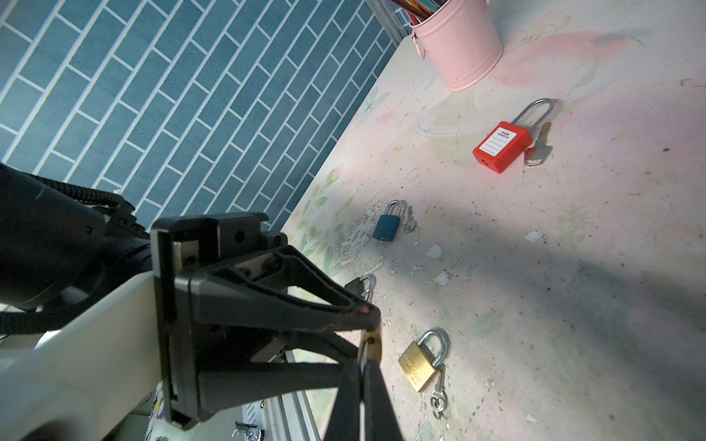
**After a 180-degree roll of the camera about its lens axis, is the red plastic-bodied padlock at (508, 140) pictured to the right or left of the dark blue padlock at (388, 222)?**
left

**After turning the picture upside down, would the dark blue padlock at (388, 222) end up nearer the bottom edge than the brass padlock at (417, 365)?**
yes

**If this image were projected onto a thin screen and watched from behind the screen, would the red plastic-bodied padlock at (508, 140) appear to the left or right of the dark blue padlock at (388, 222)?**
left

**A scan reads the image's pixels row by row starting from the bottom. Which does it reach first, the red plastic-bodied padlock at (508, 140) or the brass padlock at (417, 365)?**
the brass padlock

